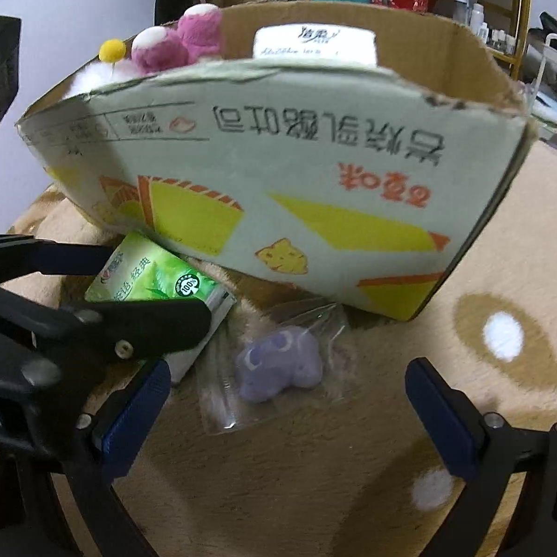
Going from the top of the image toward the bottom, which do you get to later: the purple plush at (285,359) or the green tissue pack at (140,272)? the purple plush
On which side should I place a label so it stays clear of the green tissue pack at (140,272), right or left? right
If you sort the green tissue pack at (140,272) and the purple plush at (285,359) by x ascending, which is at index 0, the green tissue pack at (140,272) or the purple plush at (285,359)? the green tissue pack
